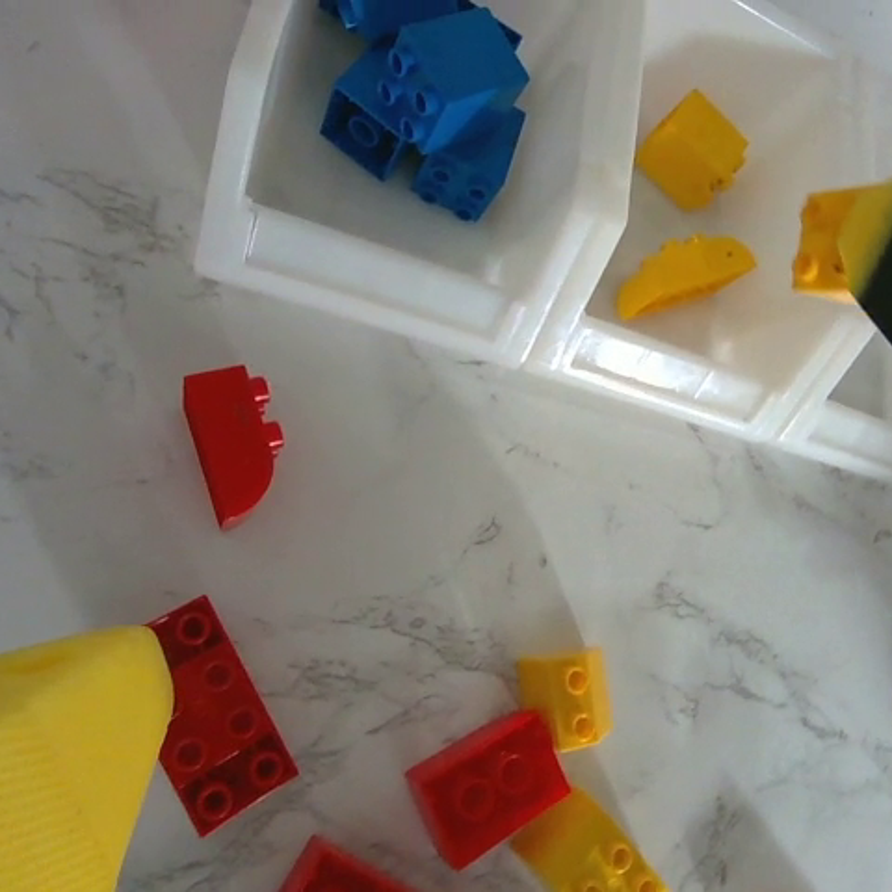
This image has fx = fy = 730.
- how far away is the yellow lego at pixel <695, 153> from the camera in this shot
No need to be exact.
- Approximately 34 centimeters.
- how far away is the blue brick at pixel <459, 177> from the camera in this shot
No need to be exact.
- Approximately 29 centimeters.
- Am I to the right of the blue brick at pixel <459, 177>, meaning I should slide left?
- Yep
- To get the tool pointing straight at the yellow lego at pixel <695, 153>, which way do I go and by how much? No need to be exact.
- 7 centimeters to the right and 2 centimeters up.
